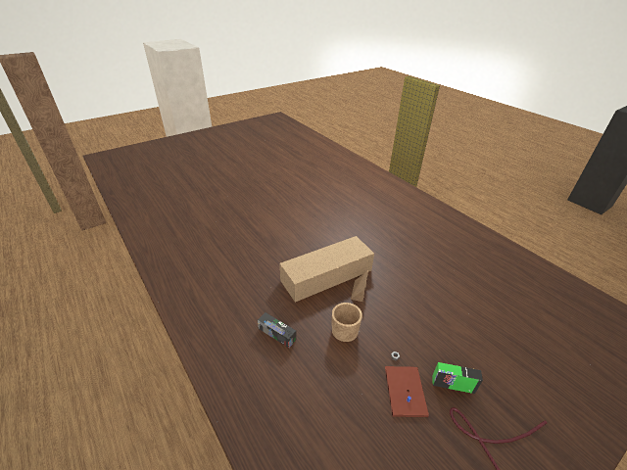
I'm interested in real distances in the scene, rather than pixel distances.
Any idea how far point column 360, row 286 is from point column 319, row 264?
117 mm
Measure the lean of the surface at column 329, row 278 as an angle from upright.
0 deg
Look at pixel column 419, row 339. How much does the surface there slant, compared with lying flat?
0 deg
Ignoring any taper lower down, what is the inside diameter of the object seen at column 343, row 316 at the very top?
58 mm
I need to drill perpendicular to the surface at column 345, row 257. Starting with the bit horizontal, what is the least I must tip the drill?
90 deg
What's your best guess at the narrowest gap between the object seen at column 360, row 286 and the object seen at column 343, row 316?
67 mm
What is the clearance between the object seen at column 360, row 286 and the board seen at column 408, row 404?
187 mm
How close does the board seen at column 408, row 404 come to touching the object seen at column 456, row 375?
25 mm
